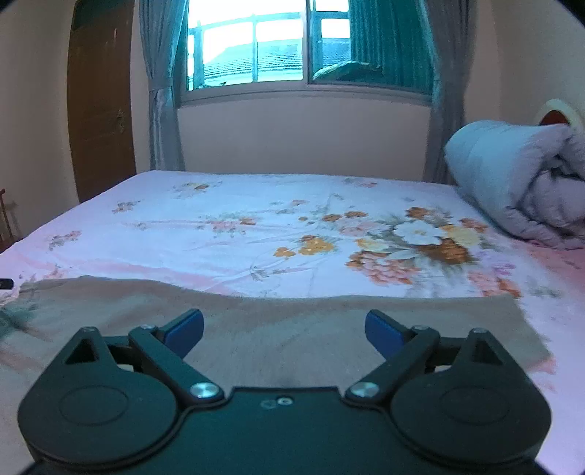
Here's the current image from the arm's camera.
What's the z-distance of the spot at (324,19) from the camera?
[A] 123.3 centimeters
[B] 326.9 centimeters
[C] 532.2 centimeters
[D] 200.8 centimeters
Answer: [A]
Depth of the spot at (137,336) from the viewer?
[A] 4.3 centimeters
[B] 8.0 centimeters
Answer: [B]
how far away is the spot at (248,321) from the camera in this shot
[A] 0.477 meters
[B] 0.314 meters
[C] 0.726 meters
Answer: [B]
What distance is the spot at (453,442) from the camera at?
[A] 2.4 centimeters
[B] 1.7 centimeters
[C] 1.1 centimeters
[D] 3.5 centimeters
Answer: [D]
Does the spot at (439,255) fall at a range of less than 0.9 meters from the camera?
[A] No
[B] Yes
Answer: [B]
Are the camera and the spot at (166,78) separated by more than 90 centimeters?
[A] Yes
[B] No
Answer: [A]
